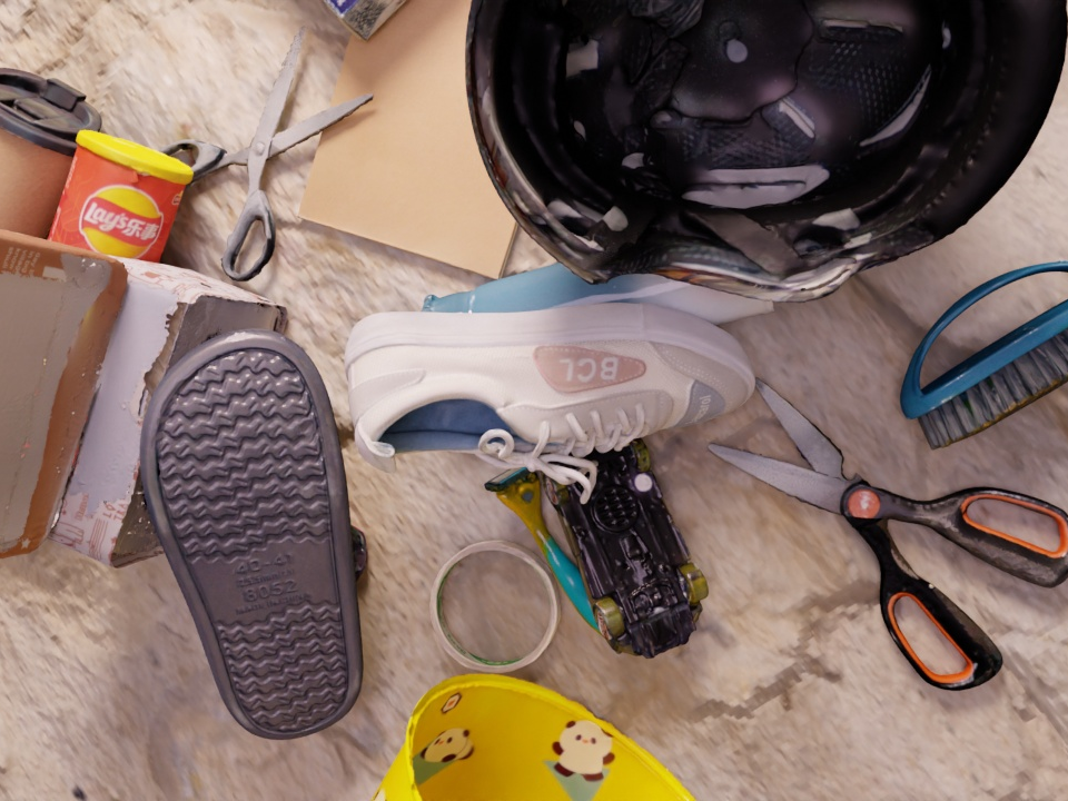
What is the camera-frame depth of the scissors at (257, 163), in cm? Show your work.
Edges: (371, 99), (225, 247)
True size across the view ≈ 14.0 cm
Size in the image = √((371 − 225)² + (247 − 99)²) = 208 px
Focal length ≈ 1020 px
Depth = focal length × true size / size in the image = 1020 × 14.0 / 208 = 68.7 cm
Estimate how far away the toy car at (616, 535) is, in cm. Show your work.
Edges: (591, 455), (676, 647)
True size across the view ≈ 13.0 cm
Size in the image = √((676 − 591)² + (647 − 455)²) = 210 px
Depth = focal length × true size / size in the image = 1020 × 13.0 / 210 = 63.1 cm
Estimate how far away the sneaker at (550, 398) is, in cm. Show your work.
Edges: (350, 408), (754, 390)
True size across the view ≈ 22.8 cm
Size in the image = √((754 − 350)² + (408 − 390)²) = 404 px
Depth = focal length × true size / size in the image = 1020 × 22.8 / 404 = 57.6 cm
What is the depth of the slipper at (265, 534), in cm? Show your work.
Edges: (211, 337), (304, 736)
True size across the view ≈ 25.3 cm
Size in the image = √((304 − 211)² + (736 − 337)²) = 410 px
Depth = focal length × true size / size in the image = 1020 × 25.3 / 410 = 62.9 cm
